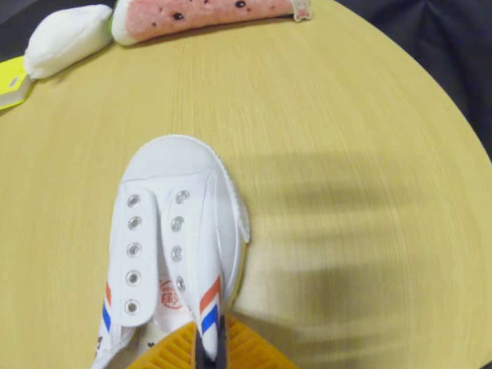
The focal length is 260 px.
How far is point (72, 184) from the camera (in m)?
0.227
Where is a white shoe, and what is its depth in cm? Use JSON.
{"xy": [181, 232], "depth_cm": 14.4}
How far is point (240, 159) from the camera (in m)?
0.195
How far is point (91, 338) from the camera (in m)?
0.173
